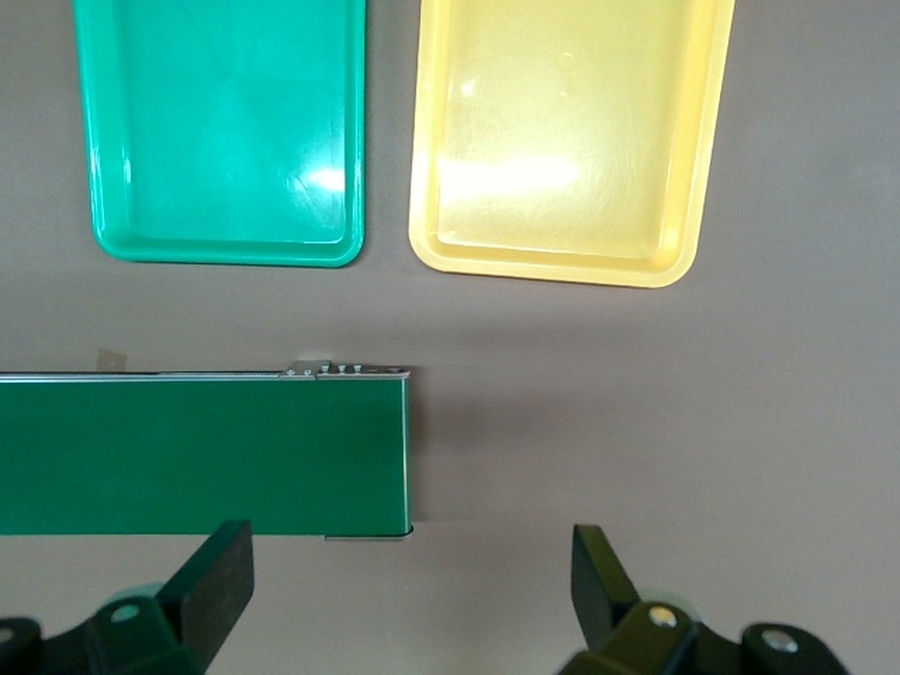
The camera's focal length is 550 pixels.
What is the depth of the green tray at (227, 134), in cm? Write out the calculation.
Physical size ≈ 25.4 cm
Edge pixels: (85, 134), (364, 134)
Size in pixels = 364 − 85 = 279 px
Depth = focal length × physical size ÷ size in pixels = 550 × 25.4 ÷ 279 = 50.1 cm
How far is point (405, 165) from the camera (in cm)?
51.3
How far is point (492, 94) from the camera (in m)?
0.501
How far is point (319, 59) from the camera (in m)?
0.497
